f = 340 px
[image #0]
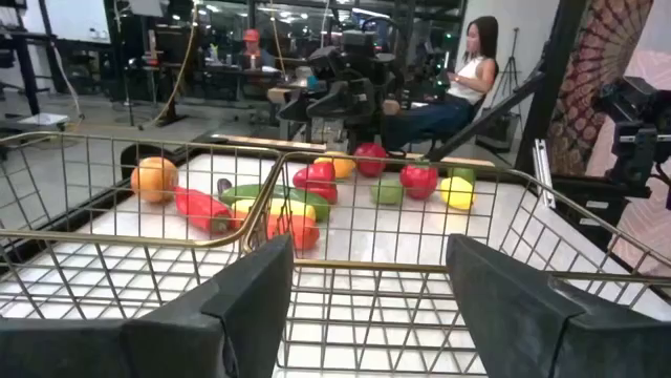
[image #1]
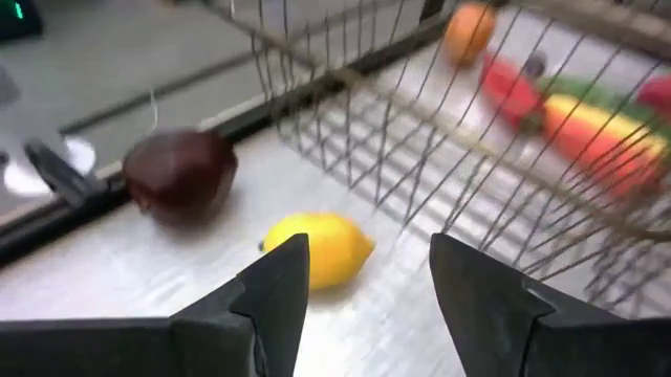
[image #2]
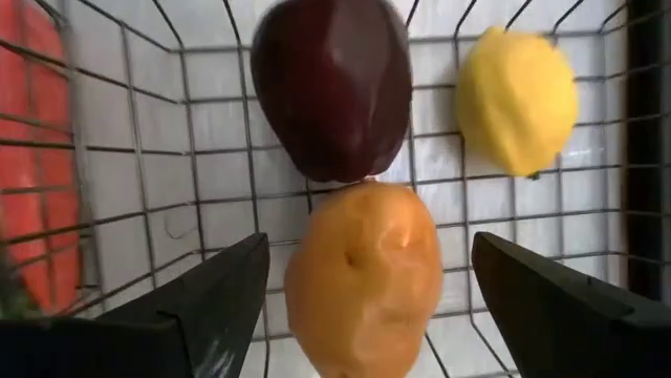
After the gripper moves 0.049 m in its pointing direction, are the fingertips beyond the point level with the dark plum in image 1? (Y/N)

N

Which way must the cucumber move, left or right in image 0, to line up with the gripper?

right

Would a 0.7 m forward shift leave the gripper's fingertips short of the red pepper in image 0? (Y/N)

N

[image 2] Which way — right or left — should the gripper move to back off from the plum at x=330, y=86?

right

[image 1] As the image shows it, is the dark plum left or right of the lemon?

left

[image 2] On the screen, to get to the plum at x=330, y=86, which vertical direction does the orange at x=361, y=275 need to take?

up

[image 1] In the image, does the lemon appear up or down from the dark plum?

down

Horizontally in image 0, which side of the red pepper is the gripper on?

right

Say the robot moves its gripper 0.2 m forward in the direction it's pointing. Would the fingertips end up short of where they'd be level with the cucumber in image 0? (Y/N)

Y

